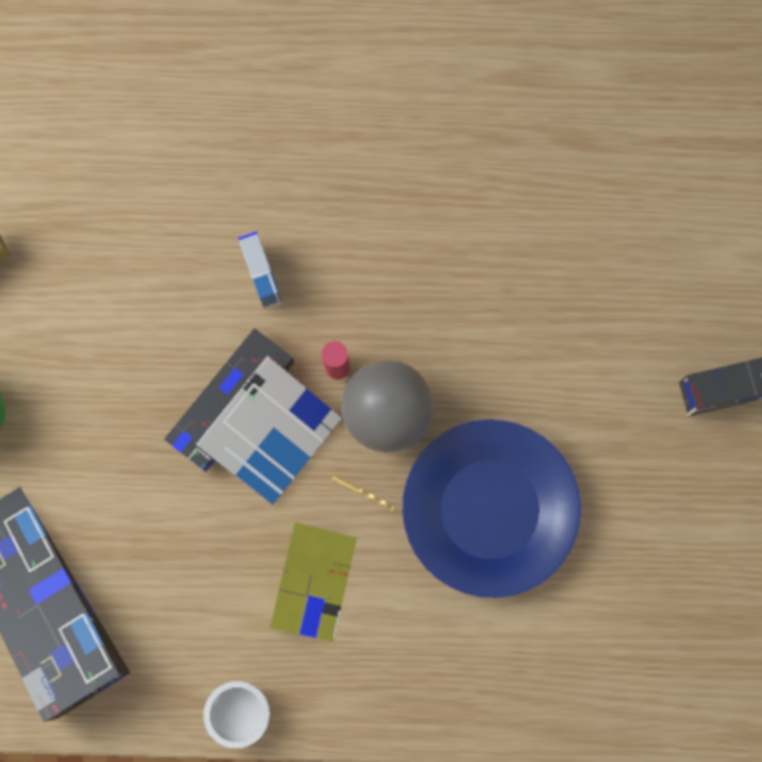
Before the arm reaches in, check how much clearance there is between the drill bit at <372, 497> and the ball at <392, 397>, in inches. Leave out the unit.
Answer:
1.5
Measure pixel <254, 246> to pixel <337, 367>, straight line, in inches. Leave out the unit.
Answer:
4.9
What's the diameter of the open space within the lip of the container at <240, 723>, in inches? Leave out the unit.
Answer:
1.6
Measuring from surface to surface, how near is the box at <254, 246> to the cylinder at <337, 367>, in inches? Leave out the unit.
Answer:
2.4
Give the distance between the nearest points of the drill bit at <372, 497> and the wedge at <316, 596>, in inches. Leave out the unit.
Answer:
1.3
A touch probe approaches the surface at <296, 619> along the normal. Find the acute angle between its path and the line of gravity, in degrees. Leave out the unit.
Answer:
26
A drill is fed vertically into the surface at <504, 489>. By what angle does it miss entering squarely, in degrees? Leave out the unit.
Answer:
0
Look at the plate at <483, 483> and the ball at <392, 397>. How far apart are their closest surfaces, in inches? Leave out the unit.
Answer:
0.4
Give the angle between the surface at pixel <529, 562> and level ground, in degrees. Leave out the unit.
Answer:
29
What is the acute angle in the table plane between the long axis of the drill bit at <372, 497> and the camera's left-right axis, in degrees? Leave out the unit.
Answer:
27
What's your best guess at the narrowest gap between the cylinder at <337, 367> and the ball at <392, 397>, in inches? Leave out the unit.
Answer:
0.4
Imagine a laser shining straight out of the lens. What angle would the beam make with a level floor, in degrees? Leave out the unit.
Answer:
80
